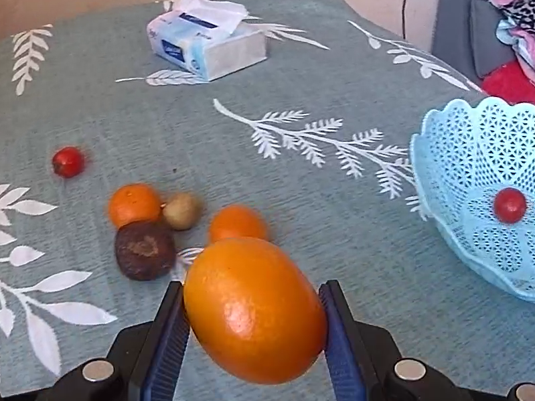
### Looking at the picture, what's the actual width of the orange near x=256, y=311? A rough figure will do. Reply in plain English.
About 32 mm.

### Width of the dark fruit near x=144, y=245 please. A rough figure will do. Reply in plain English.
I'd estimate 38 mm.

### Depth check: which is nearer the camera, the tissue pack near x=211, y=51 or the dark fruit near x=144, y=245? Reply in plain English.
That's the dark fruit.

